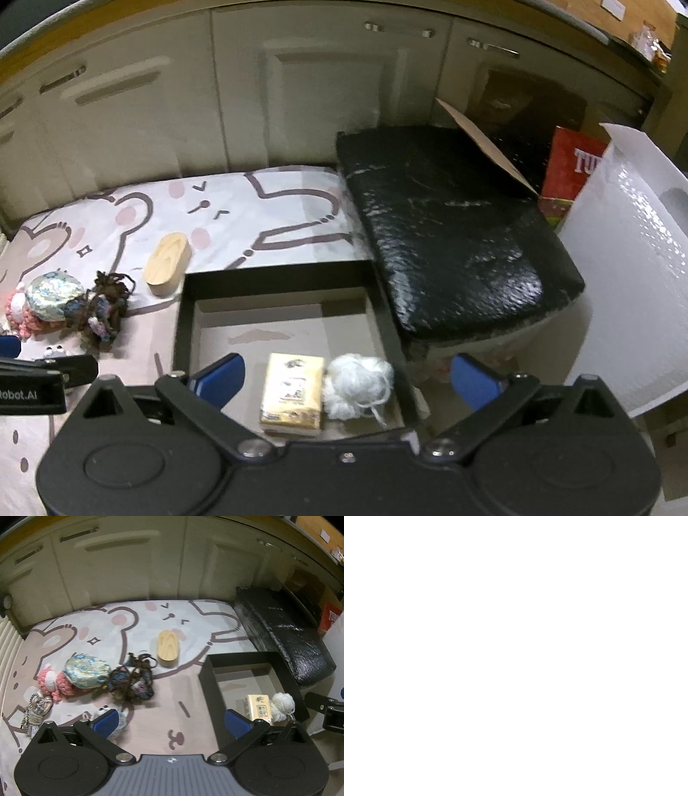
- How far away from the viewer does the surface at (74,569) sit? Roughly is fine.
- Approximately 32 centimeters.
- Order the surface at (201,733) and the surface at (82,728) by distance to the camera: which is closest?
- The surface at (82,728).
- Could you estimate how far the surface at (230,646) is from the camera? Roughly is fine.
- Approximately 39 centimeters.
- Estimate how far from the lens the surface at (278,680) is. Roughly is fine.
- Approximately 32 centimeters.
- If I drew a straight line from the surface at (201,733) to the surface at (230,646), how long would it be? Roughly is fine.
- Approximately 24 centimeters.
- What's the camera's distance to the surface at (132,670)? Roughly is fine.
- Approximately 27 centimeters.
